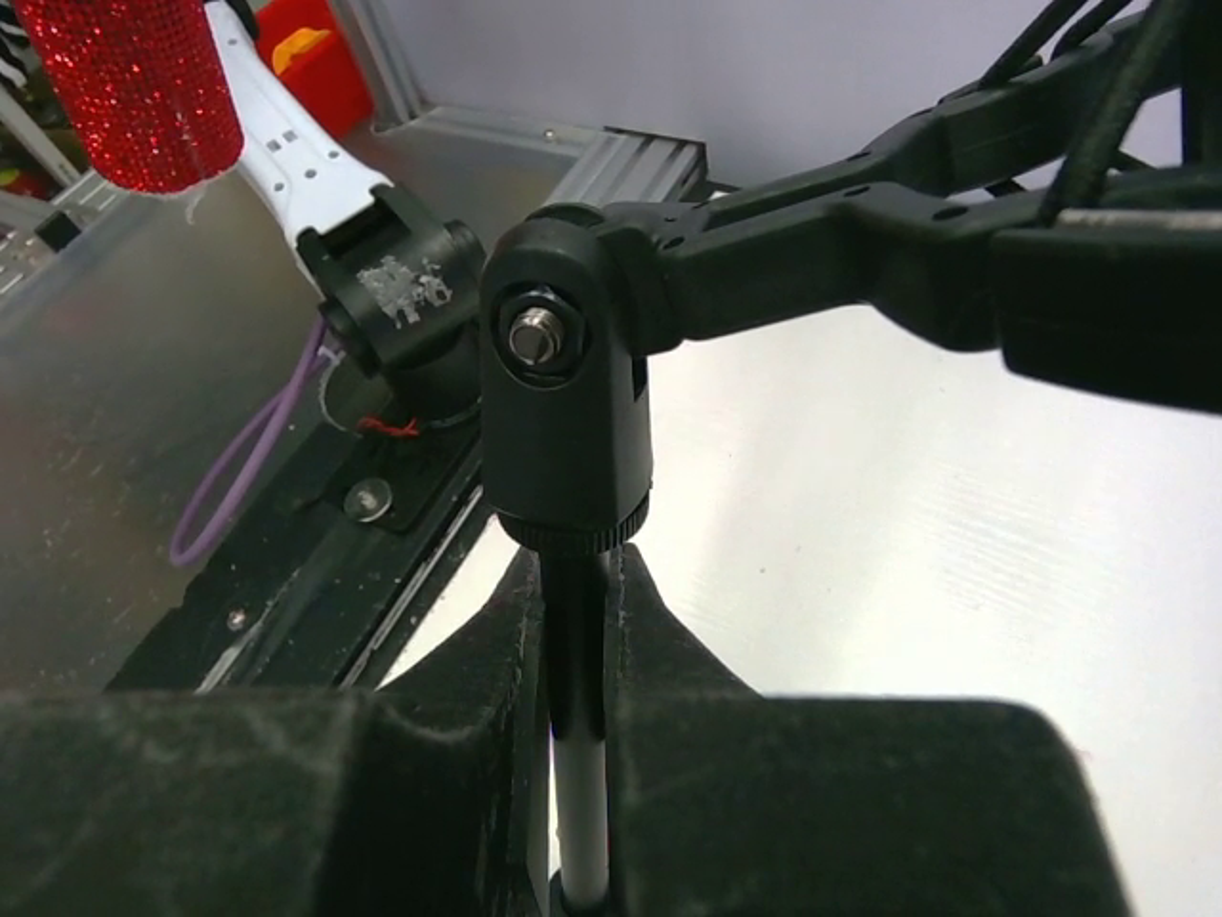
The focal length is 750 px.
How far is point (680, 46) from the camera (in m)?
0.55
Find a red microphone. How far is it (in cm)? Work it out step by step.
Location: (134, 65)
Edges: (65, 106), (218, 59)
Apparent size = √((218 − 65)² + (106 − 59)²) = 160 px
Real size ≈ 3.7 cm
Depth = focal length × real size / apparent size = 750 × 3.7 / 160 = 17.3 cm
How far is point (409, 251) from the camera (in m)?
0.38
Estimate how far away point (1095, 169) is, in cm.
7.0
